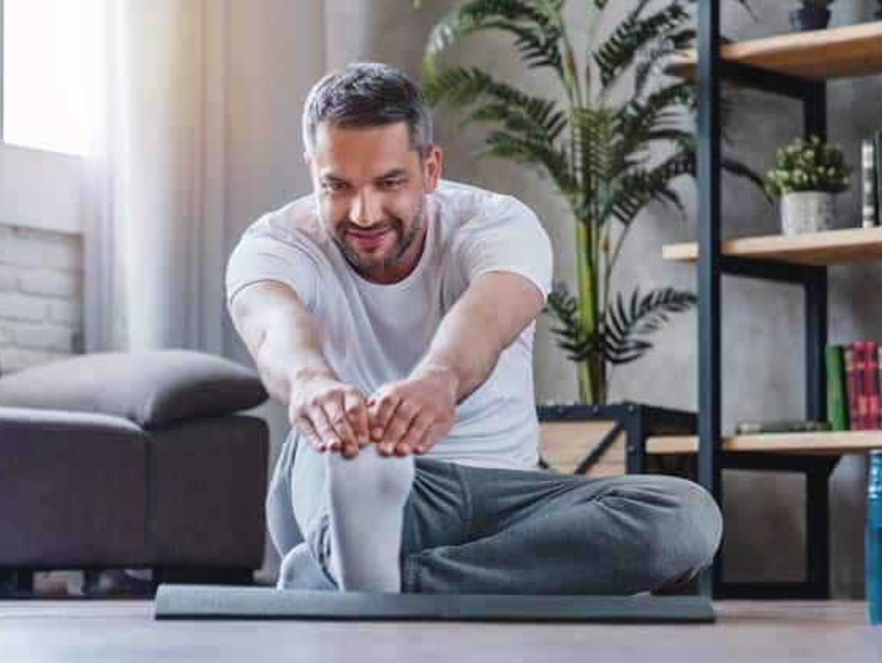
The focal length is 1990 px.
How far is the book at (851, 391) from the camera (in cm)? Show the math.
Edges: (849, 344), (854, 430)
Actual size ≈ 18.4 cm
Apparent size = √((854 − 849)² + (430 − 344)²) = 86 px
Depth = focal length × actual size ÷ apparent size = 1990 × 18.4 ÷ 86 = 425.8 cm
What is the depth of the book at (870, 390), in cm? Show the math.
Edges: (868, 341), (873, 429)
Actual size ≈ 18.8 cm
Apparent size = √((873 − 868)² + (429 − 341)²) = 88 px
Depth = focal length × actual size ÷ apparent size = 1990 × 18.8 ÷ 88 = 425.1 cm
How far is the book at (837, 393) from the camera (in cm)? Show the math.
Edges: (832, 344), (837, 430)
Actual size ≈ 18.5 cm
Apparent size = √((837 − 832)² + (430 − 344)²) = 86 px
Depth = focal length × actual size ÷ apparent size = 1990 × 18.5 ÷ 86 = 428.1 cm
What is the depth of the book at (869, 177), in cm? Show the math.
Edges: (867, 139), (869, 227)
Actual size ≈ 18.7 cm
Apparent size = √((869 − 867)² + (227 − 139)²) = 88 px
Depth = focal length × actual size ÷ apparent size = 1990 × 18.7 ÷ 88 = 422.9 cm
